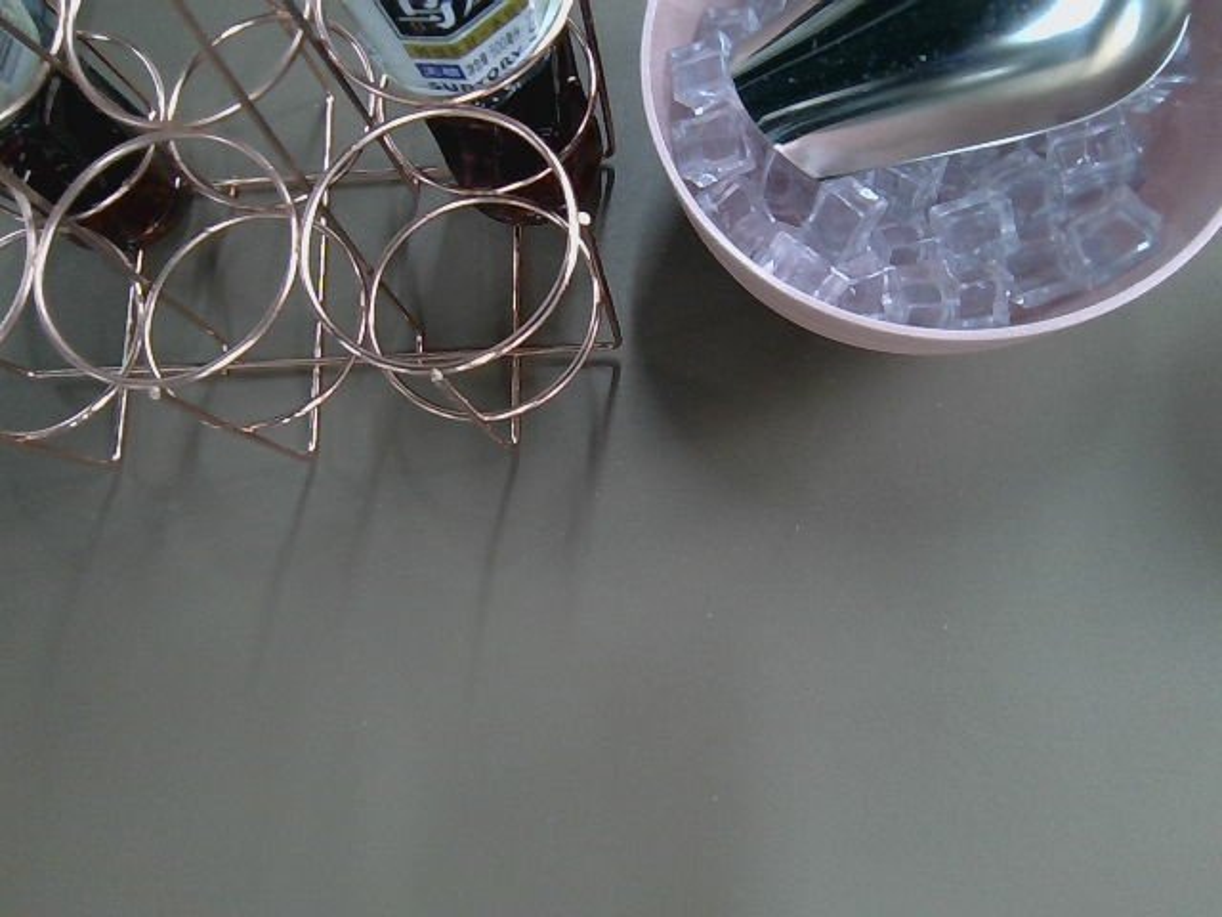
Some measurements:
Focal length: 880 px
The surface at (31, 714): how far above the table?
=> It's 0.00 m up.
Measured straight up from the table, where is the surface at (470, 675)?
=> Its height is 0.00 m.
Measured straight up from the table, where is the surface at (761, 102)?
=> Its height is 0.08 m.
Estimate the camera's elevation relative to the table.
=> It's 0.36 m up.
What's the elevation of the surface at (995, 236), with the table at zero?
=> Its height is 0.06 m.
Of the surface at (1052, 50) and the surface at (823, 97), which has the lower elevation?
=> The surface at (823, 97) is lower.
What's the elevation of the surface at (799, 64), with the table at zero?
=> Its height is 0.09 m.
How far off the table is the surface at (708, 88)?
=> Its height is 0.08 m.
